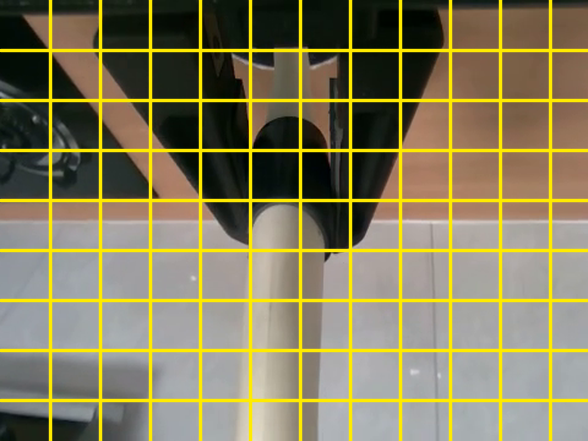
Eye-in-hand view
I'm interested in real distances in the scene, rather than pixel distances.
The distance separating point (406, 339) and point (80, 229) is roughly 0.72 m.
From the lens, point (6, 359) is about 0.72 m away.
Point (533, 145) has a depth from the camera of 0.51 m.
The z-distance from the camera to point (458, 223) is 0.70 m.
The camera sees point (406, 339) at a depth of 0.61 m.
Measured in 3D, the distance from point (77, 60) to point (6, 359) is 0.52 m.
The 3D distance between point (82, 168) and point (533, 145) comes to 0.73 m.
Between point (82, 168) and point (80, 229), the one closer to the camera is point (82, 168).
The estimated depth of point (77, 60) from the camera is 0.56 m.
